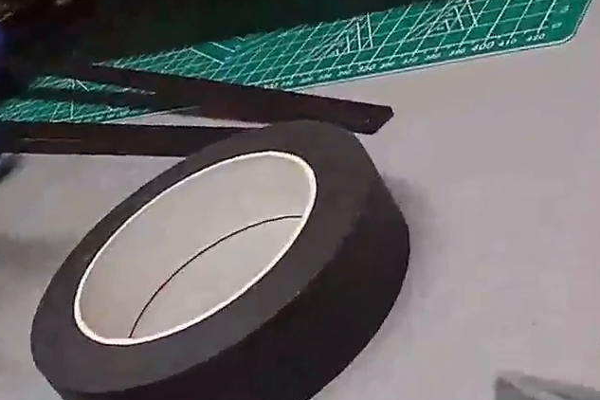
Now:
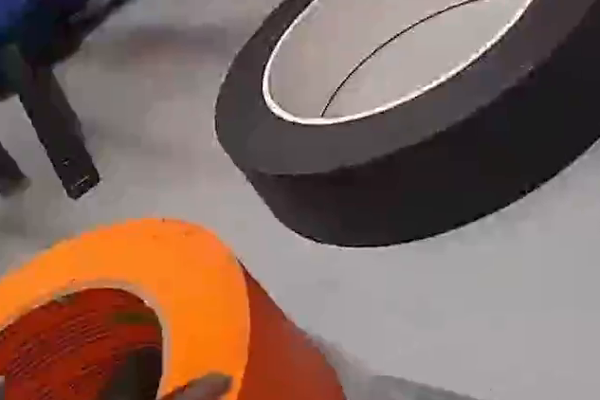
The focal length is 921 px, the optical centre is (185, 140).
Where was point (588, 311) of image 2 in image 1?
out of view
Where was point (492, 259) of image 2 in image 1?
out of view
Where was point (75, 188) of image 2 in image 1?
out of view
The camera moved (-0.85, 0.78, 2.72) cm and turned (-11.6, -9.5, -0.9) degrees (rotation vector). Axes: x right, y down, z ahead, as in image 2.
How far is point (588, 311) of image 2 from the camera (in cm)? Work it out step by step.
Match in image 1: out of view, so can't triangulate
Depth: about 16.3 cm
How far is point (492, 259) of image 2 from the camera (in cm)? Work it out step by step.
Match in image 1: out of view, so can't triangulate
Depth: about 18.7 cm
